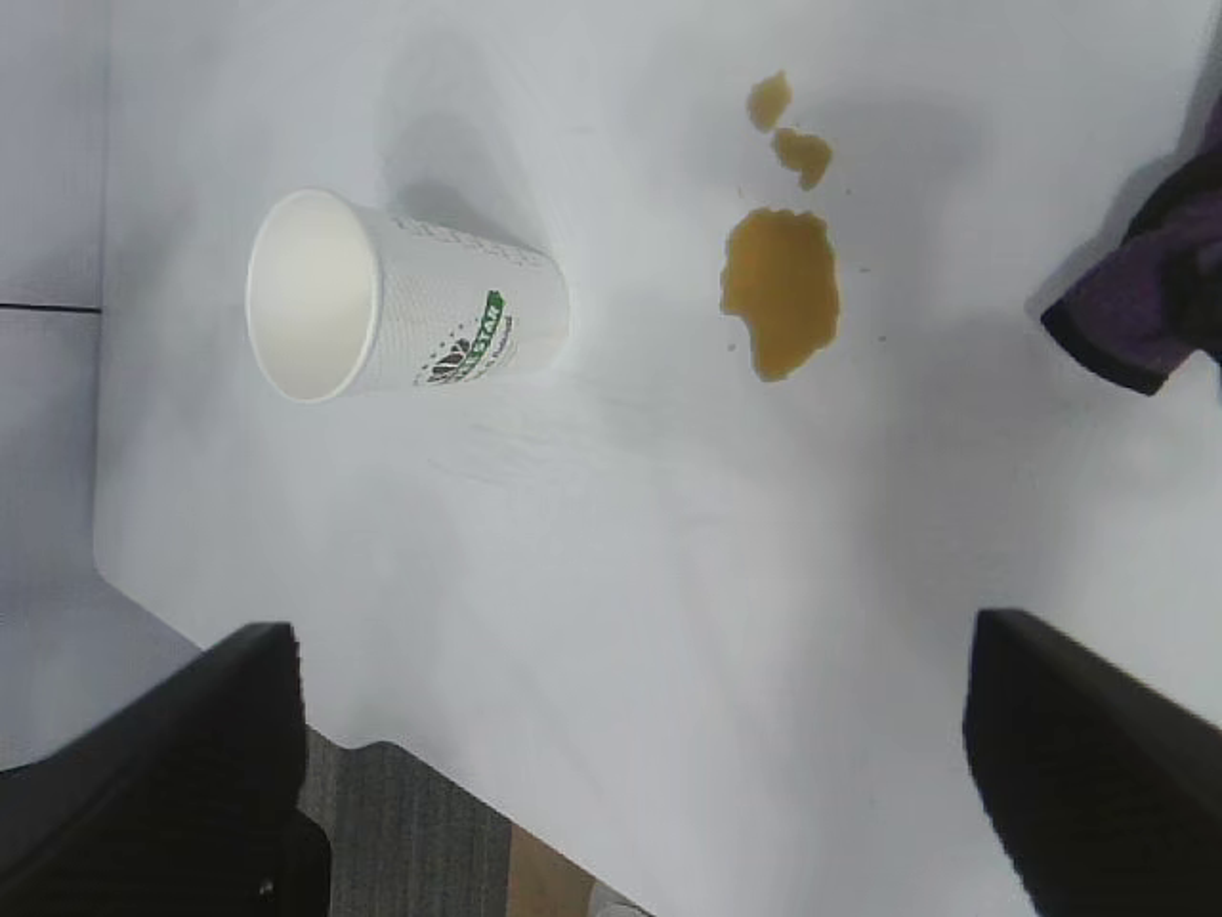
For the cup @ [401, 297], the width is 0.065 m.
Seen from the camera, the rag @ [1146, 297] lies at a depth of 0.259 m.
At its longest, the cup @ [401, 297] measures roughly 0.129 m.
